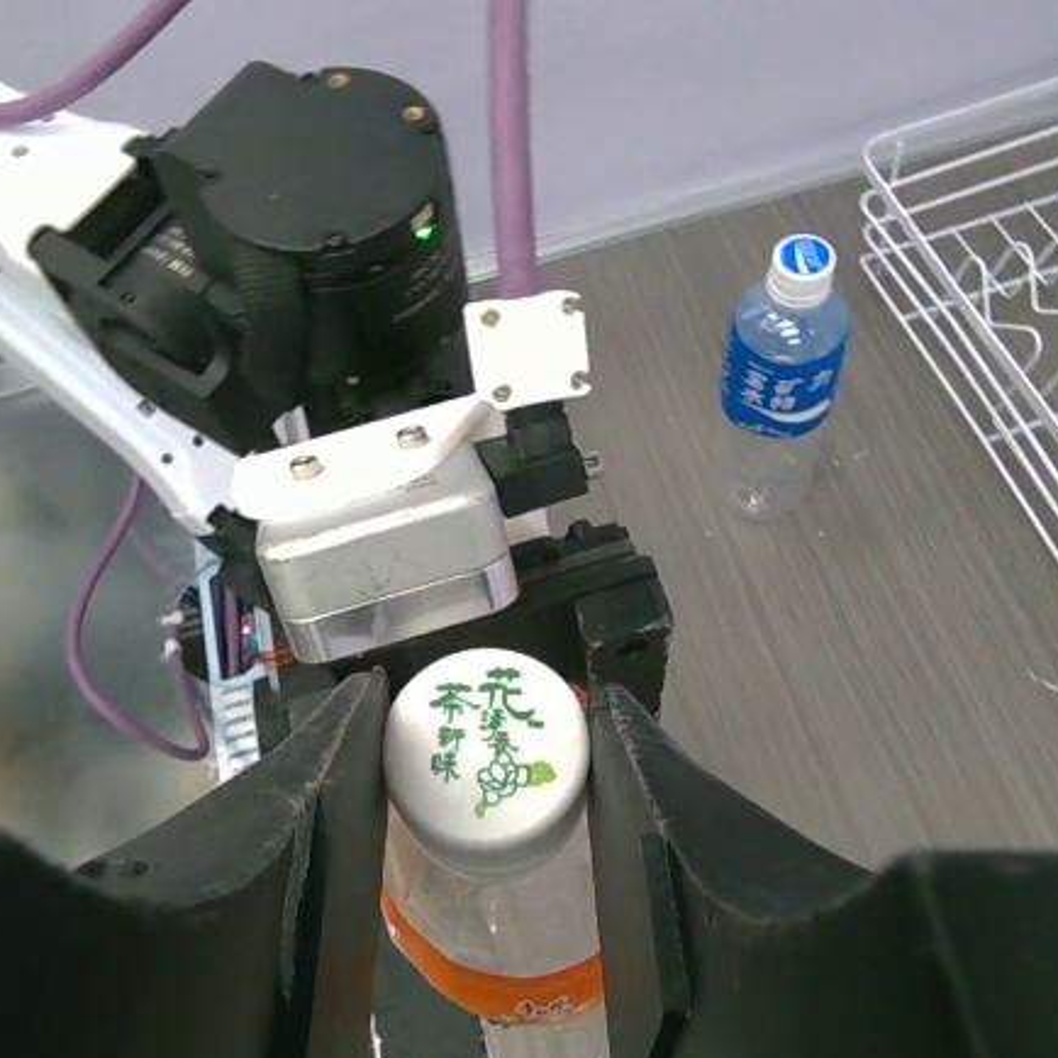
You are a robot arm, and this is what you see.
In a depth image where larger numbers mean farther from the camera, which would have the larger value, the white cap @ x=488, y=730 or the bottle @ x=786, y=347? the bottle
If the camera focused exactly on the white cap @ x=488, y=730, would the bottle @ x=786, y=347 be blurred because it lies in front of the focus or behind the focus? behind the focus
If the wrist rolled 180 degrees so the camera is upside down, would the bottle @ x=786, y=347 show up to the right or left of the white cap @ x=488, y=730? left
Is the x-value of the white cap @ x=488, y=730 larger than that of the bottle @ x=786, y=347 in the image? no
